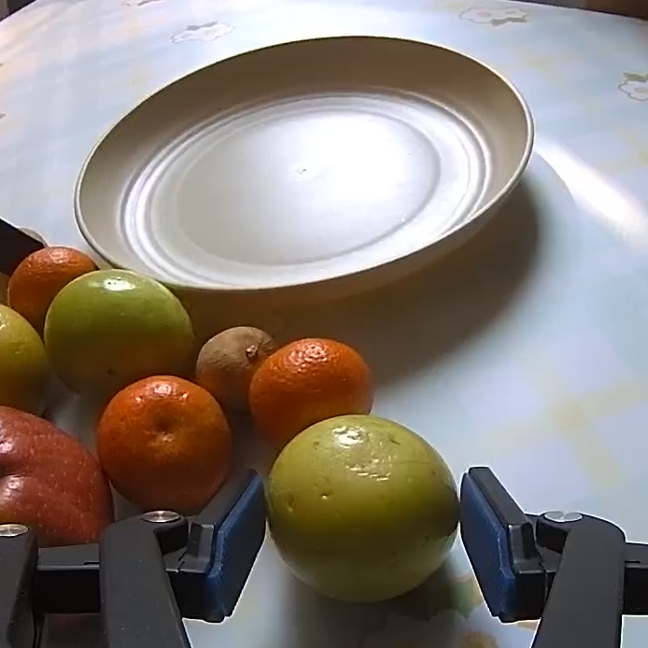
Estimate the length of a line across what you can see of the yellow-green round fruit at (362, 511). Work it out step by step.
Physical span ≈ 4.0 cm
Opposite edges: (351, 414), (374, 602)
Span in the image = √((374 − 351)² + (602 − 414)²) = 189 px
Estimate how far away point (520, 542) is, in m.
0.100
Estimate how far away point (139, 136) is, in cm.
32.5
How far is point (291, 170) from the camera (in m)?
0.309
